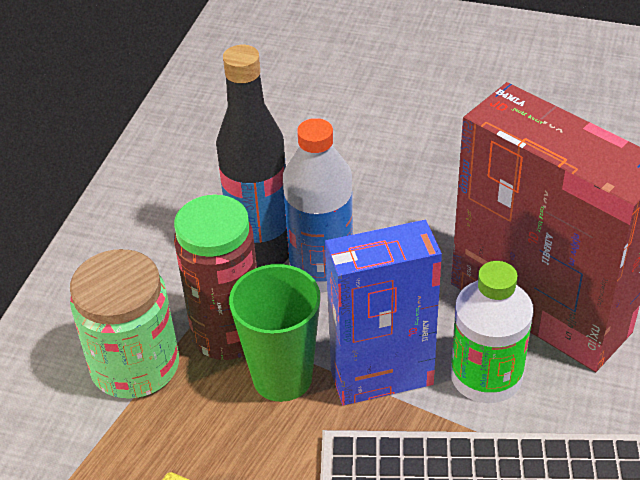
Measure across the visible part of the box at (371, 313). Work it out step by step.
Real size ≈ 8.8 cm
Edges: (328, 315), (437, 310)
Size in pixels = √((437 − 328)² + (315 − 310)²) = 109 px
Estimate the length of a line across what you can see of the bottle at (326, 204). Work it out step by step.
Real size ≈ 5.8 cm
Edges: (285, 206), (351, 204)
Size in pixels = √((351 − 285)² + (206 − 204)²) = 66 px
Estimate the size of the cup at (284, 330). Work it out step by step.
Real size ≈ 11.7 cm
Edges: (265, 266), (303, 392)
Size in pixels = √((303 − 265)² + (392 − 266)²) = 132 px
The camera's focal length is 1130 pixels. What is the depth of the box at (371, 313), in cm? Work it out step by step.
Depth = focal length × real size ÷ size in pixels = 1130 × 8.8 ÷ 109 = 91.2 cm
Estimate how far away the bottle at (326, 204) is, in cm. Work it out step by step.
Depth = focal length × real size ÷ size in pixels = 1130 × 5.8 ÷ 66 = 99.3 cm
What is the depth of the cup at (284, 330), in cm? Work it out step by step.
Depth = focal length × real size ÷ size in pixels = 1130 × 11.7 ÷ 132 = 100.2 cm
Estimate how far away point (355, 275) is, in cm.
85.1
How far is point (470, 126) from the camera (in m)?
0.913
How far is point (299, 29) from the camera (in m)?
1.349
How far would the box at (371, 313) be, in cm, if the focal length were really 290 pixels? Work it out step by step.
Depth = focal length × real size ÷ size in pixels = 290 × 8.8 ÷ 109 = 23.4 cm
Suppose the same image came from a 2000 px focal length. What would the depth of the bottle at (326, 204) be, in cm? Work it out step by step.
Depth = focal length × real size ÷ size in pixels = 2000 × 5.8 ÷ 66 = 175.8 cm
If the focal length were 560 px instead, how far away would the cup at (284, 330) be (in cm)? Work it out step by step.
Depth = focal length × real size ÷ size in pixels = 560 × 11.7 ÷ 132 = 49.6 cm
